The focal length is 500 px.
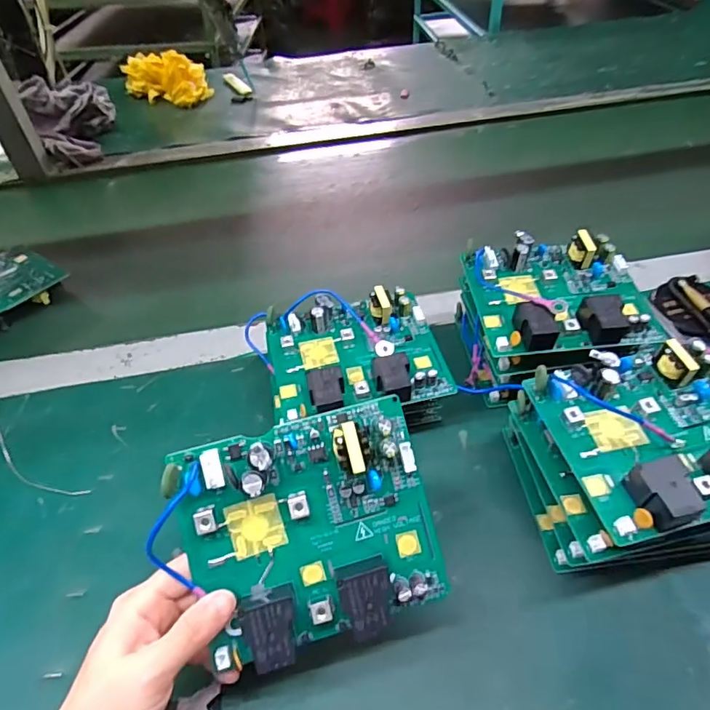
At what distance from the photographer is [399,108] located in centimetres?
87.0

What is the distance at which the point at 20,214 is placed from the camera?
715 millimetres

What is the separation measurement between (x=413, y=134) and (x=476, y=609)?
2.281 ft

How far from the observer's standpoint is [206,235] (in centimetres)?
63.1

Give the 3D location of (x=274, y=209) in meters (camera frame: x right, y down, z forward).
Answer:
(-0.106, -0.192, 0.669)

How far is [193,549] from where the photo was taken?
0.265 metres

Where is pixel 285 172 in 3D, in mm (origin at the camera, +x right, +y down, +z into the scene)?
(-101, -265, 736)

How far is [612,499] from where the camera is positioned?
0.284 m

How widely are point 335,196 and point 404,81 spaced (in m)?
0.421

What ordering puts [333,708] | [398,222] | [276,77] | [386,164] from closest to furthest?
1. [333,708]
2. [398,222]
3. [386,164]
4. [276,77]

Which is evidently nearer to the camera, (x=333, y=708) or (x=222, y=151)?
(x=333, y=708)

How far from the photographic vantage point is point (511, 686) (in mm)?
290

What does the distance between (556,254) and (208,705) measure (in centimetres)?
40.5

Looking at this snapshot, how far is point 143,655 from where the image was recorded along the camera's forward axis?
9.21 inches

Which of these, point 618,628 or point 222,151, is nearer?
point 618,628

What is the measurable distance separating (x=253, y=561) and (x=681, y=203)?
1.999ft

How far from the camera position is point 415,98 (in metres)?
0.895

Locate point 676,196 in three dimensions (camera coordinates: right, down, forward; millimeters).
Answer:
(379, -187, 595)

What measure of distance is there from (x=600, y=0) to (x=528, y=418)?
1686mm

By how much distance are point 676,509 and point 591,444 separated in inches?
2.34

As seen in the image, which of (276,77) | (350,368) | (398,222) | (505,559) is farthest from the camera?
(276,77)

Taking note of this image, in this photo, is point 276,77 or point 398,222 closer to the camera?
point 398,222

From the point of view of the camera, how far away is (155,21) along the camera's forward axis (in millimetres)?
1557
